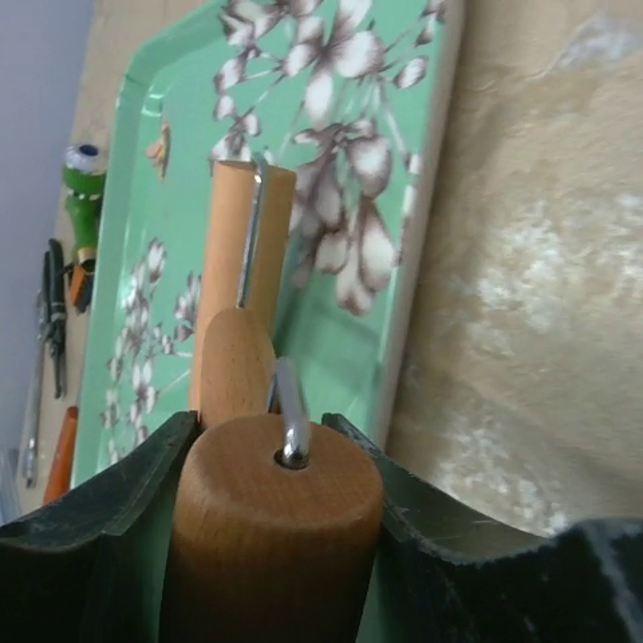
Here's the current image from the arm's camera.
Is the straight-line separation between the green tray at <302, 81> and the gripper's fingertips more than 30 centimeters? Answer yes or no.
No.
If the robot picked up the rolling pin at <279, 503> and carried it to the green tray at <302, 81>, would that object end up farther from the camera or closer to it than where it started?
Farther.
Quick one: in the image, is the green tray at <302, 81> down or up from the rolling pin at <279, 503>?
Up.
